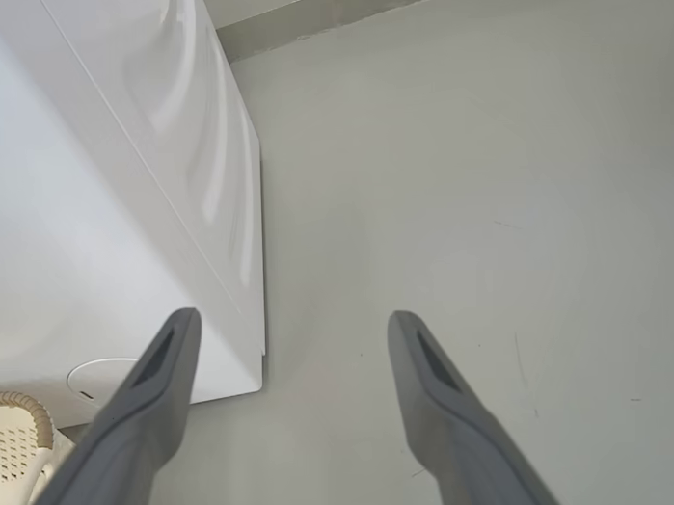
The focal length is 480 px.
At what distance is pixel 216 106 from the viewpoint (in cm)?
46.4

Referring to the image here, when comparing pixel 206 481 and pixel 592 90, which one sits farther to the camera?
pixel 592 90

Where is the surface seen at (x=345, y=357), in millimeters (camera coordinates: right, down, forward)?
(7, 93, 424)

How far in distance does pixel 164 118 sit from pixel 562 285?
34.9 cm

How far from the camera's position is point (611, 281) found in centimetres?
41.3

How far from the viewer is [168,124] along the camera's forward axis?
326 mm

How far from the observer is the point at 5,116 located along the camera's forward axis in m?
0.192

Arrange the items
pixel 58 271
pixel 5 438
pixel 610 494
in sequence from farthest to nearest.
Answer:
pixel 5 438
pixel 610 494
pixel 58 271

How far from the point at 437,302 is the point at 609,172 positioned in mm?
219

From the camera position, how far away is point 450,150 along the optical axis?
0.569 meters

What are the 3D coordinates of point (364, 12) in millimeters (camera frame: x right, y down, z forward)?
(48, -414, 813)

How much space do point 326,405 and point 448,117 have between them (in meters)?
0.396

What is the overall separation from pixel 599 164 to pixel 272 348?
372mm

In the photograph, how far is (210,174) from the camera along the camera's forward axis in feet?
1.299

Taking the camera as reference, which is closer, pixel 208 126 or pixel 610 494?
pixel 610 494

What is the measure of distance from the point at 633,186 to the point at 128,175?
0.450 metres

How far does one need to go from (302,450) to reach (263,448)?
34mm

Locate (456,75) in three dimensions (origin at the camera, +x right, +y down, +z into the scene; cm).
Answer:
(16.2, -24.2, 66.3)

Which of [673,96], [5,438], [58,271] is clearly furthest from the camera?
[673,96]

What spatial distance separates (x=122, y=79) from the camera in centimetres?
26.9

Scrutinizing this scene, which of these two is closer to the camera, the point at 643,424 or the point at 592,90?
the point at 643,424

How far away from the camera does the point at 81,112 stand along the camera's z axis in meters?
0.218

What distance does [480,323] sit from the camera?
415mm
